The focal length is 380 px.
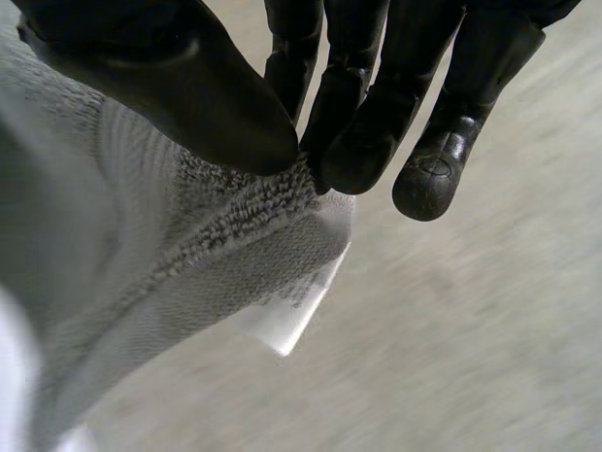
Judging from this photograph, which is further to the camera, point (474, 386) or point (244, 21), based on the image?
point (244, 21)

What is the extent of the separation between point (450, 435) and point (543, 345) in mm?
183

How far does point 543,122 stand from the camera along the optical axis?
2.066 ft

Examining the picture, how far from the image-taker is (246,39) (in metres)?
0.712

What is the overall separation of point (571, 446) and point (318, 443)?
0.333 m

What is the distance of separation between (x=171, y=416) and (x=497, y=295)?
0.506m

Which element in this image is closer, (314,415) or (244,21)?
(314,415)

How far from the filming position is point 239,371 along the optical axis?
55.9 cm

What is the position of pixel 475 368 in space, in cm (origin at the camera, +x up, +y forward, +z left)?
(-20.1, 53.5, -24.5)

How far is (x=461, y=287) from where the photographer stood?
56.7cm

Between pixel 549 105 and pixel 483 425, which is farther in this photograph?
pixel 549 105

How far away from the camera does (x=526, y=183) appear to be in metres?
0.603

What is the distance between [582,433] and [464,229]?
306 millimetres

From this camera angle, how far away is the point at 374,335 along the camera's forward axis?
1.828 ft

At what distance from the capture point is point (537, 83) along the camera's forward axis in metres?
0.650

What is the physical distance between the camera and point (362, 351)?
553 millimetres

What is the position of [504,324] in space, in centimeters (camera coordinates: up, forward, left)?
(-14.1, 54.8, -29.3)
